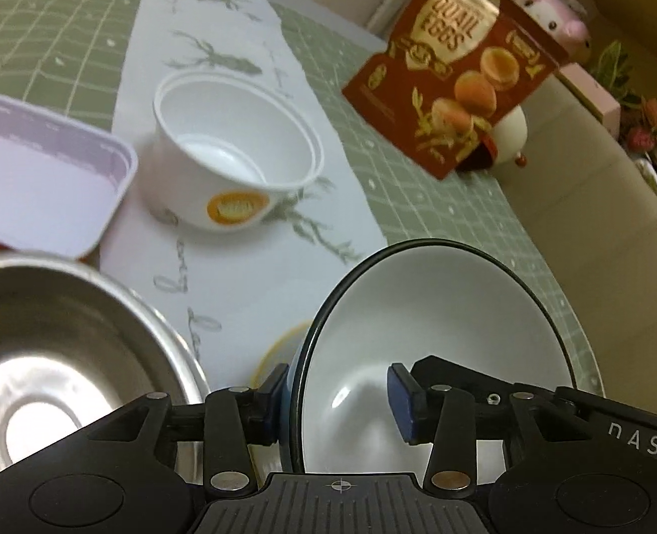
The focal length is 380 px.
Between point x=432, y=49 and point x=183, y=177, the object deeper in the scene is point x=432, y=49.
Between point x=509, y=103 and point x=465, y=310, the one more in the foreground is point x=465, y=310.
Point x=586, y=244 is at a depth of 68.3 centimetres.
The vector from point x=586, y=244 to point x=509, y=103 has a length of 36.6 centimetres.
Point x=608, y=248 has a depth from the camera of 64.0 centimetres.
